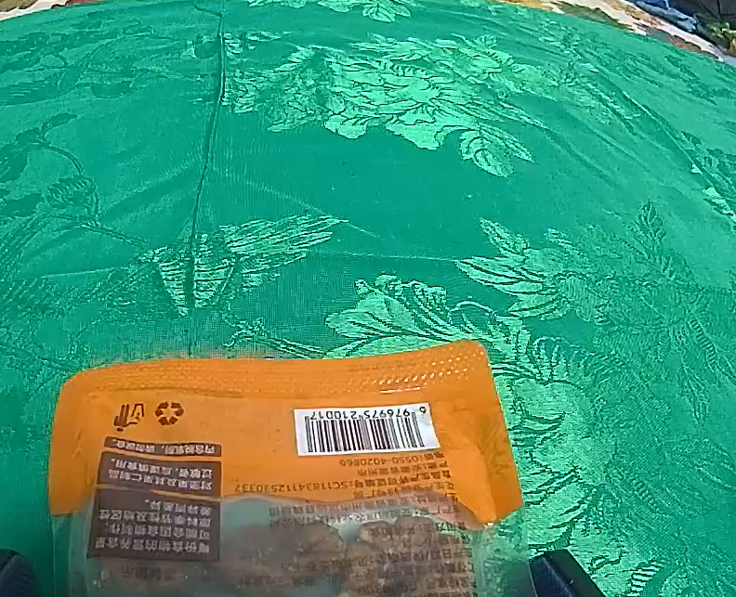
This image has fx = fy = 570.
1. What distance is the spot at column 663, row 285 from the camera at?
186 millimeters.
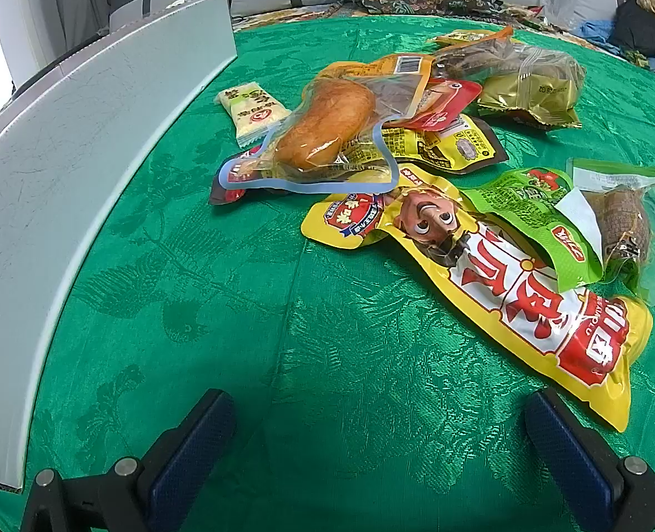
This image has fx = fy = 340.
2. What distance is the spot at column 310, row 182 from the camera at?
155 millimeters.
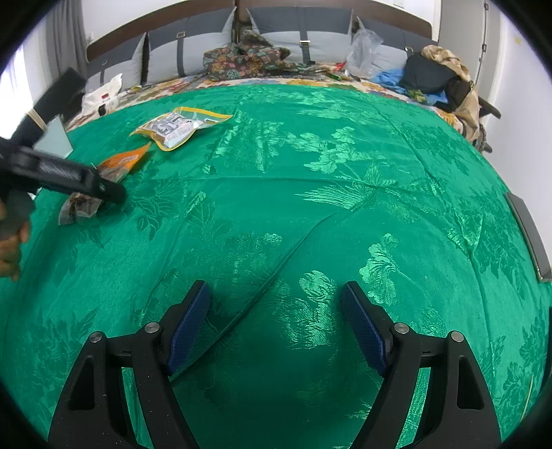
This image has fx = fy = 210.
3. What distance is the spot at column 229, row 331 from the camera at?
103 millimeters.
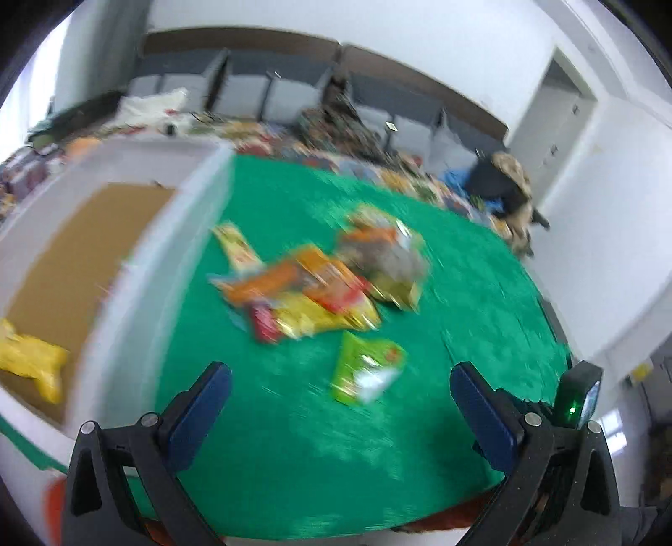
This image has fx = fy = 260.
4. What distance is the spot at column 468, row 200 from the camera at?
1203 millimeters.
